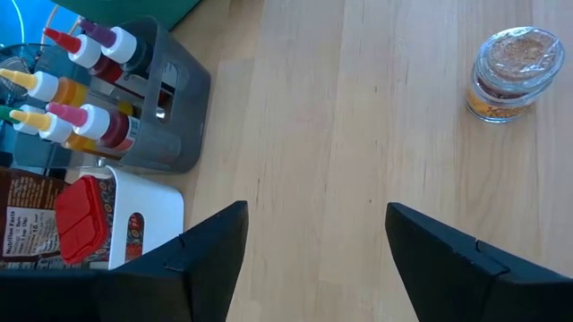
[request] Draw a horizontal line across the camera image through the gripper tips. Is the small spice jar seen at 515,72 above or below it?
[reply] Above.
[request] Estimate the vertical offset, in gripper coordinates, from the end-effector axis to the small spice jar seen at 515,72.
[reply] 4.9 centimetres up.
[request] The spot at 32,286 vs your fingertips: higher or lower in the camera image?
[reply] Lower.
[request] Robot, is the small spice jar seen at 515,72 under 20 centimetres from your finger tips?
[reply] Yep.
